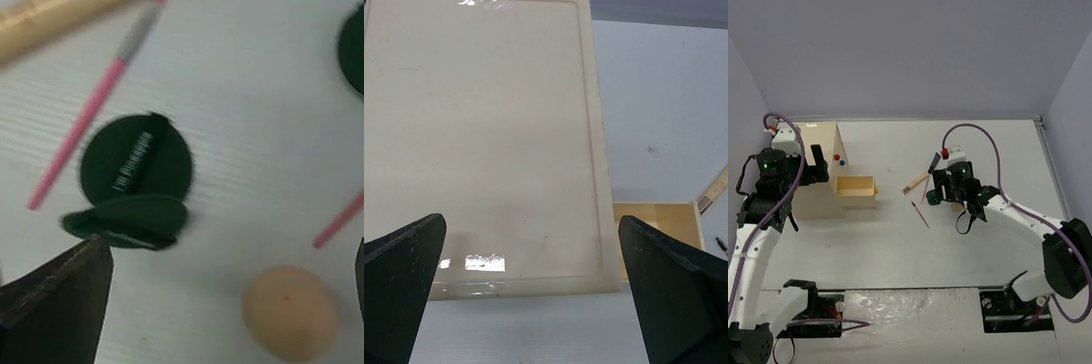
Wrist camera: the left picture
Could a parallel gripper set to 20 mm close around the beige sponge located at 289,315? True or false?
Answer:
false
